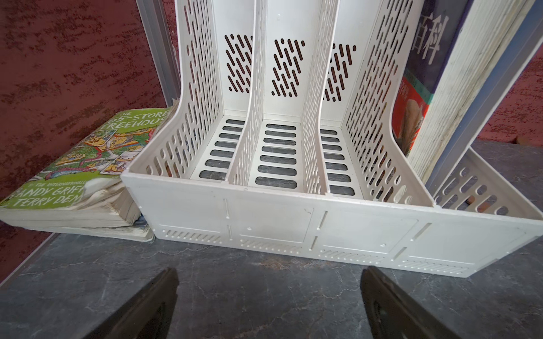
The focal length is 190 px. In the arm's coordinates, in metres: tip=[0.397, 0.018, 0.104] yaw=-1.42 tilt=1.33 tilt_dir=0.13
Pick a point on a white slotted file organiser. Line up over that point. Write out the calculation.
White slotted file organiser: pixel (289, 175)
Going straight down, the gripper lands at: (262, 326)
Gap right in the image ≈ 0.035 m
Gap up in the image ≈ 0.165 m
Image right, in the arm's axes = (cos(yaw), sin(yaw)) = (cos(-1.42), sin(-1.42)) = (0.150, -0.989)
Image up, in the arm's axes = (-sin(yaw), cos(yaw)) = (0.989, 0.150)
Move = gap right × image right + gap up × image up = 0.035 × (0.150, -0.989) + 0.165 × (0.989, 0.150) = (0.168, -0.010) m
New position = tip + move = (0.397, 0.018) + (0.168, -0.010) = (0.565, 0.008) m
Length of the move = √(0.168² + (-0.010)²) = 0.168 m
Lined up before the move (within 0.02 m)? 0.168 ≥ 0.02, so no
